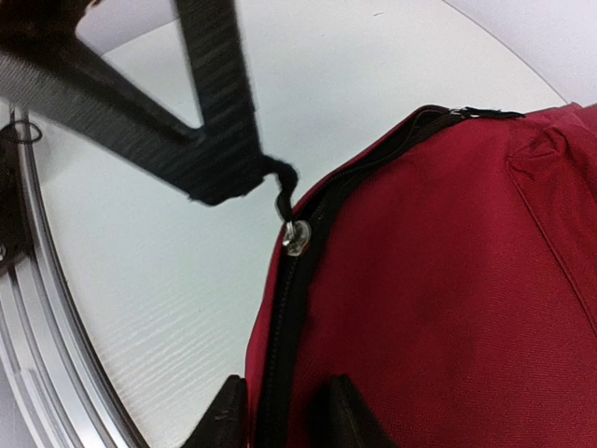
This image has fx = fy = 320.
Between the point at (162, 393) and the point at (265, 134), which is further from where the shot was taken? The point at (265, 134).
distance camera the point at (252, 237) 261 mm.
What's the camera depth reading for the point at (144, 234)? 258 mm.
